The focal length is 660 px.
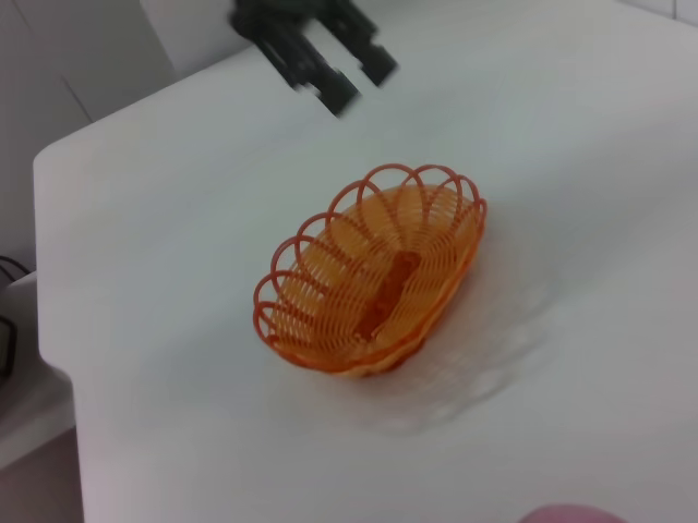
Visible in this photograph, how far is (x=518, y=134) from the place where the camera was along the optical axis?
55.9 cm

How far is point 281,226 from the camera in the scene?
1.876 ft

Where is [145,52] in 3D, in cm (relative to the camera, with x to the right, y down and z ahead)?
(-34.5, -34.5, 109.1)

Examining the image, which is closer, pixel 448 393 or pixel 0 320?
pixel 448 393

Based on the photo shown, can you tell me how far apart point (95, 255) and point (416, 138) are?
323 mm

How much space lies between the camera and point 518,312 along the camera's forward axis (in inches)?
16.43

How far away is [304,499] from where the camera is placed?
367mm

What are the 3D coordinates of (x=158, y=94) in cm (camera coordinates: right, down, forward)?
(-26.0, -22.3, 87.6)

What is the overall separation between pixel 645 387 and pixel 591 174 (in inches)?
7.59

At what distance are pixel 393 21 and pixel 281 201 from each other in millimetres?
340

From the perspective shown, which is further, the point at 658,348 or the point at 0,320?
the point at 0,320

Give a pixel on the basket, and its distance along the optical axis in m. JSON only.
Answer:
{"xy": [374, 281], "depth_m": 0.471}

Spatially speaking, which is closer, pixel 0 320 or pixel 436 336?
pixel 436 336

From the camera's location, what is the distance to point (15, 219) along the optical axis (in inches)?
45.93

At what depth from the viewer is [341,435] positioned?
0.39 meters

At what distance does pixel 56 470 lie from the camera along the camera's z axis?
821mm

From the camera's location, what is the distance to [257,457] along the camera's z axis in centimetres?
39.9

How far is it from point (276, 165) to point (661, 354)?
1.332ft
